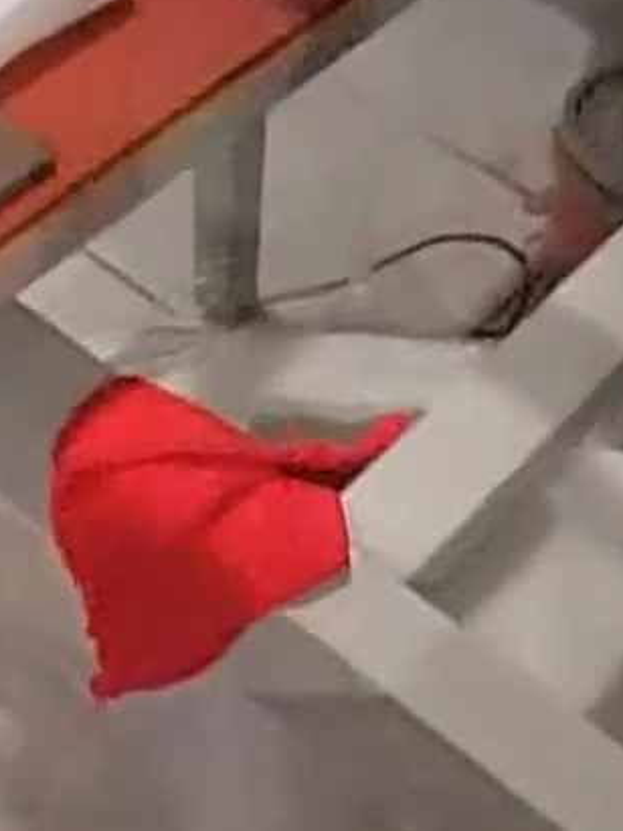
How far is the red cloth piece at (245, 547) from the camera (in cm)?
55.2
